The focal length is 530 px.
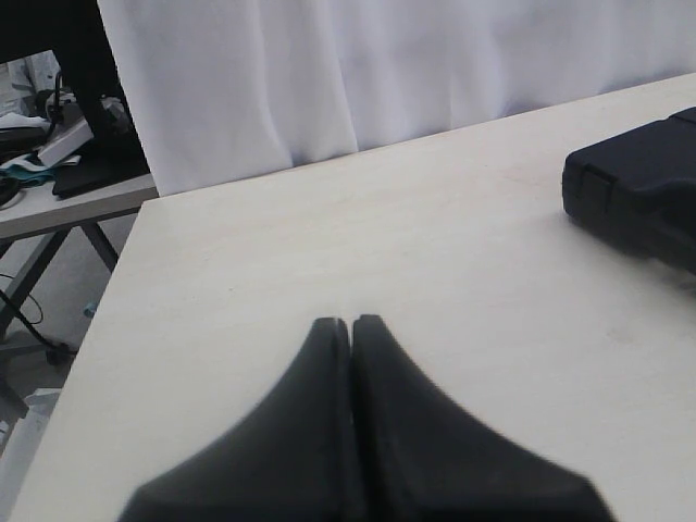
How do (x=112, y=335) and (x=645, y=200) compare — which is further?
(x=112, y=335)

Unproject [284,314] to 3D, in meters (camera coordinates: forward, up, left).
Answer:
(0.436, -0.064, 0.050)

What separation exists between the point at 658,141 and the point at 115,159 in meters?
0.683

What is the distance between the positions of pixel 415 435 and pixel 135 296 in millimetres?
484

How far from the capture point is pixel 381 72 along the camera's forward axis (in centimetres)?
64.3

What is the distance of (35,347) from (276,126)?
3.976 ft

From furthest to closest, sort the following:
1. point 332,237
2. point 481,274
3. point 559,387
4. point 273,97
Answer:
point 273,97 → point 332,237 → point 481,274 → point 559,387

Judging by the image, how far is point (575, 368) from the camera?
33.6 cm

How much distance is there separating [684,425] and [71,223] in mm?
708

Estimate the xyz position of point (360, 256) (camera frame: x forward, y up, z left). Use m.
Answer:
(0.486, -0.018, -0.013)

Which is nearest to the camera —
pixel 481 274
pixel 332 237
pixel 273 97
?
pixel 481 274

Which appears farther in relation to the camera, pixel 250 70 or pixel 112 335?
pixel 250 70

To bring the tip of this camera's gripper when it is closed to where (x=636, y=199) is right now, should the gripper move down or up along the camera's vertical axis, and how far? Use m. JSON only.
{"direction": "up", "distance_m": 0.058}

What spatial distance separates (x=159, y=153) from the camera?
650mm

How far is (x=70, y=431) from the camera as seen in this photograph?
1.236 feet

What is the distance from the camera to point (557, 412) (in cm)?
31.2

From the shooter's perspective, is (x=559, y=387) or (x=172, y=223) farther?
(x=172, y=223)

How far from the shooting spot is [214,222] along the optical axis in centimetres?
59.8

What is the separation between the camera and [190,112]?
0.627 meters

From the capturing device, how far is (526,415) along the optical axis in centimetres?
31.4

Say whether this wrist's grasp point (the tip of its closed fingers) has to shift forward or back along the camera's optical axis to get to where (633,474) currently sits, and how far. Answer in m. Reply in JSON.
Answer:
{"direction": "forward", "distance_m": 0.154}

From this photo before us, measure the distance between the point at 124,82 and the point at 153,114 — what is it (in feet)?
0.148

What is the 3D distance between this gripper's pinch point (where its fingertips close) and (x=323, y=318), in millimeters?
301

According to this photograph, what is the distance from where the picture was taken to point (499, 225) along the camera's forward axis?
482 millimetres

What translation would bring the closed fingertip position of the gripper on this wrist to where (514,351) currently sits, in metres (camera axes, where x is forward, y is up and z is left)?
(0.237, -0.044, -0.110)

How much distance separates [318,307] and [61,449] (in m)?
0.202

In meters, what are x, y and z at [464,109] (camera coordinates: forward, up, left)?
(0.678, 0.161, -0.150)
